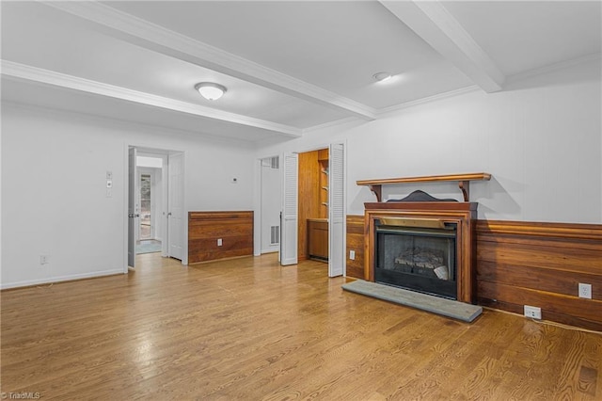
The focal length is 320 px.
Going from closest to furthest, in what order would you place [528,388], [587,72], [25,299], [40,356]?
1. [528,388]
2. [40,356]
3. [587,72]
4. [25,299]

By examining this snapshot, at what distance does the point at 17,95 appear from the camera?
395cm

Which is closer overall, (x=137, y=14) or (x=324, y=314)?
(x=137, y=14)

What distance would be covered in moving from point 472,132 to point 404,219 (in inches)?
49.8

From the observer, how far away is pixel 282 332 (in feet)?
9.18

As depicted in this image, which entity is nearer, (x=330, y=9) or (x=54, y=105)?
(x=330, y=9)

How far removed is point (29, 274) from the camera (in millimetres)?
4336

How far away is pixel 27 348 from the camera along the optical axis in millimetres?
2469

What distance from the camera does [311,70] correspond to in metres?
3.19

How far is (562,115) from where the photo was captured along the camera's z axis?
303cm

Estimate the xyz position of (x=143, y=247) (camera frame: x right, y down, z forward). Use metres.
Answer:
(-4.00, 1.18, 7.99)

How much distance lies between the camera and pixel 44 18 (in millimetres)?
2186

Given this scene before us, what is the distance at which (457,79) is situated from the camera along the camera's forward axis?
3.42 metres

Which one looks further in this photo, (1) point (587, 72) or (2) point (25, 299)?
(2) point (25, 299)

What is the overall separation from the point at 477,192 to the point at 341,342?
229 cm

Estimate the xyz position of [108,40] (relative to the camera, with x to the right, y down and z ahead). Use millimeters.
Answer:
(-1612, -1336, 2641)

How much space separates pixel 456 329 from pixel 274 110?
3.58 m

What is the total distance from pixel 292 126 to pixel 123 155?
2.85m

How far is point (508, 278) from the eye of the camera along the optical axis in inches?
130

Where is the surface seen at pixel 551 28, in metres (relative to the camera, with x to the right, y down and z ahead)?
(1.95, -1.33, 2.45)

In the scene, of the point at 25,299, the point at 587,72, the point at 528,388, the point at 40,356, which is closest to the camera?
the point at 528,388

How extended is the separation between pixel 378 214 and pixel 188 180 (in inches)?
145

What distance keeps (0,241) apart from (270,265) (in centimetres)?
380
